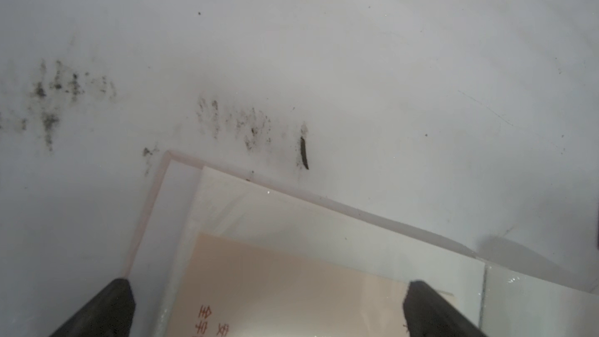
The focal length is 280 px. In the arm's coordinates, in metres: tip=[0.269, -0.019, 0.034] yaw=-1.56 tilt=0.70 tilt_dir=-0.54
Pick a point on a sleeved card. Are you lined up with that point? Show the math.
Sleeved card: pixel (291, 308)
Spot straight below the gripper: (254, 276)
Gap right in the image ≈ 0.017 m
Gap up in the image ≈ -0.015 m
Image right, in the arm's axes = (cos(yaw), sin(yaw)) = (cos(-1.56), sin(-1.56)) = (0.011, -1.000)
Image up, in the arm's axes = (-sin(yaw), cos(yaw)) = (1.000, 0.011)
Move = gap right * image right + gap up * image up = 0.017 * (0.011, -1.000) + (-0.015) * (1.000, 0.011) = (-0.015, -0.017) m
Goal = tip + move = (0.269, -0.019) + (-0.015, -0.017) = (0.254, -0.036) m
Length of the move = sqrt((-0.015)^2 + (-0.017)^2) = 0.023 m
Lined up (within 0.02 m)? 0.023 >= 0.02, so no
